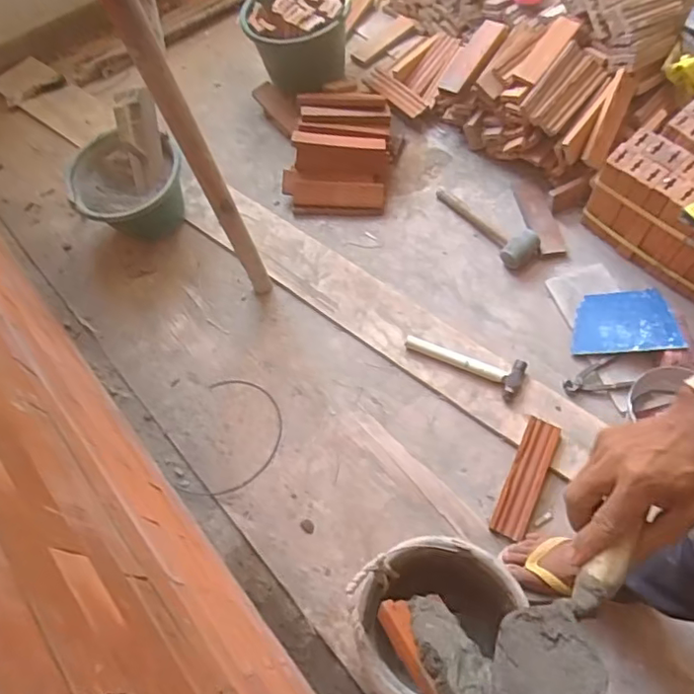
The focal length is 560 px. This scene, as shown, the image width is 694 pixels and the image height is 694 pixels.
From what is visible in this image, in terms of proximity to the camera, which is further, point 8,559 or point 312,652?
point 312,652

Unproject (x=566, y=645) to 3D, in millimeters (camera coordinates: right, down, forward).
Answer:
(146, 197, 379)

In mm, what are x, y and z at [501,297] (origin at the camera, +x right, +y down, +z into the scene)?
(360, -115, 1286)

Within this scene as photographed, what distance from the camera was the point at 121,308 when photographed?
134.5 cm

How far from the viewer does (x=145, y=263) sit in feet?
4.608

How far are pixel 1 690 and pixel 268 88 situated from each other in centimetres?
150.3

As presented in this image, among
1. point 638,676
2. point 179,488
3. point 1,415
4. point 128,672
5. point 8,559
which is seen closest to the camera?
point 8,559

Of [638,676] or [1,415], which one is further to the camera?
[638,676]

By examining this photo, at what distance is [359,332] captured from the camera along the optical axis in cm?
125.8

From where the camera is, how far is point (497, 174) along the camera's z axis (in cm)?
142.2

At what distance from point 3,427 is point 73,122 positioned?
4.609 ft

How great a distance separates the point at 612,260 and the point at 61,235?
1350mm

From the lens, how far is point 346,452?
3.778ft

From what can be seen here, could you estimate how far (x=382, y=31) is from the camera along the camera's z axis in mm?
1719

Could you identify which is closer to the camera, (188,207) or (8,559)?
(8,559)

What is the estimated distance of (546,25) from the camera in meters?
1.370

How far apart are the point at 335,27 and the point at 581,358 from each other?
1.029 m

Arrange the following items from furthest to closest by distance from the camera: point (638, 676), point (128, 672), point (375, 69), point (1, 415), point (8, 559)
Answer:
point (375, 69) > point (638, 676) > point (1, 415) > point (128, 672) > point (8, 559)

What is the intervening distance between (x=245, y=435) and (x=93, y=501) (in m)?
0.570

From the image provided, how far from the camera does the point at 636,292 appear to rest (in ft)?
3.950

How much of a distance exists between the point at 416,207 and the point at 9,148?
3.720ft

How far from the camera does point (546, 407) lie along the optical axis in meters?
1.142

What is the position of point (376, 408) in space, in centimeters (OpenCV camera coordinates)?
(6.3, 12.6, 118.3)
